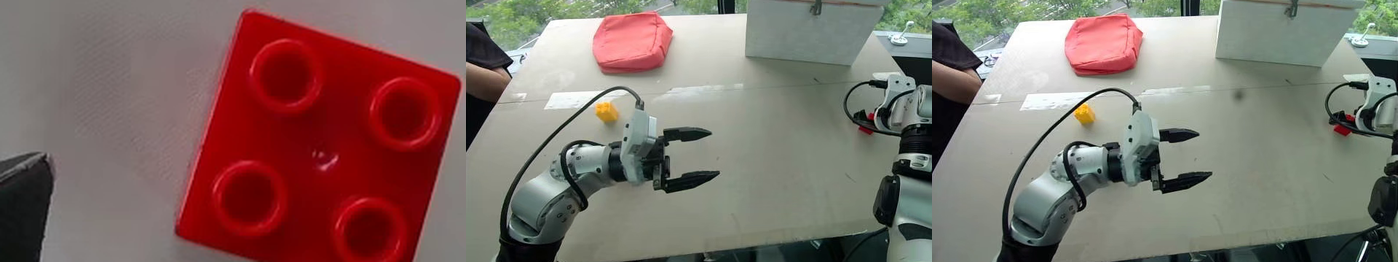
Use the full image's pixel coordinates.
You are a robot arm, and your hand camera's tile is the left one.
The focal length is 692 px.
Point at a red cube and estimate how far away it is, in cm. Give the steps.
Position in the image: (320, 152)
Edge pixels: (208, 122), (434, 189)
Apparent span = √((434 - 208)² + (189 - 122)²) = 236 px
Actual span ≈ 3.4 cm
Distance from the camera = focal length × actual span / apparent span = 692 × 3.4 / 236 = 10.0 cm
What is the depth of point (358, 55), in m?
0.102
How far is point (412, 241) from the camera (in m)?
0.097
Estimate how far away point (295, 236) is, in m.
0.098
